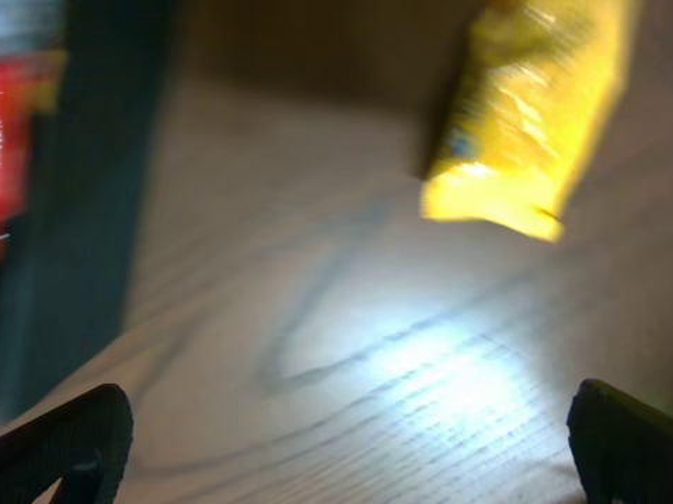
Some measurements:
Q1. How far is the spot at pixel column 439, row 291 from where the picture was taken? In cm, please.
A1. 21.1 cm or so.

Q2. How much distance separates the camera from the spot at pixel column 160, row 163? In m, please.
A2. About 0.206 m.

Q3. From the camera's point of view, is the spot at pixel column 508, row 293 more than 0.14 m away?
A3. Yes

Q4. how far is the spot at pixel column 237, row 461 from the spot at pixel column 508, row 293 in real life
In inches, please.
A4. I'd say 6.5 in.

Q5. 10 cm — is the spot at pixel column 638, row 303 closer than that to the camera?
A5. No

